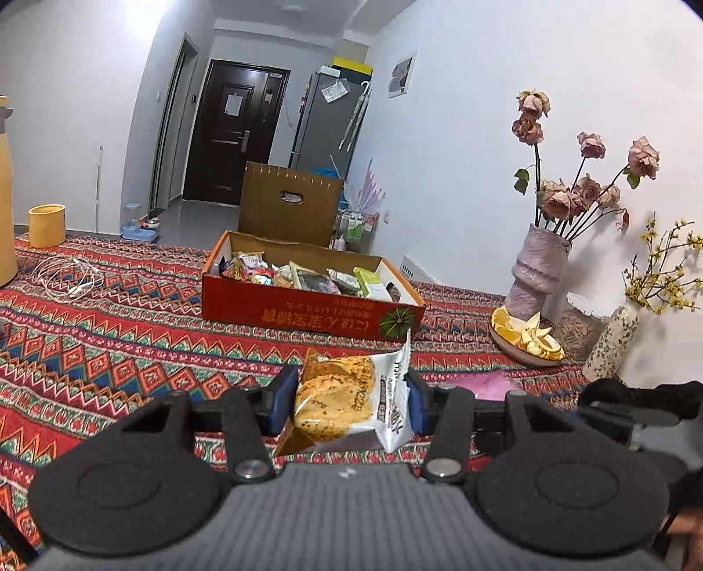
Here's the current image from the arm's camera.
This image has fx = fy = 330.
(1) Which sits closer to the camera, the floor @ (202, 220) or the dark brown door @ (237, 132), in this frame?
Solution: floor
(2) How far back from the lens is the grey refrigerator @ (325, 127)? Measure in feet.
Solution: 9.2
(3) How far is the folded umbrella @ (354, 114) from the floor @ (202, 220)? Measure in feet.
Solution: 6.8
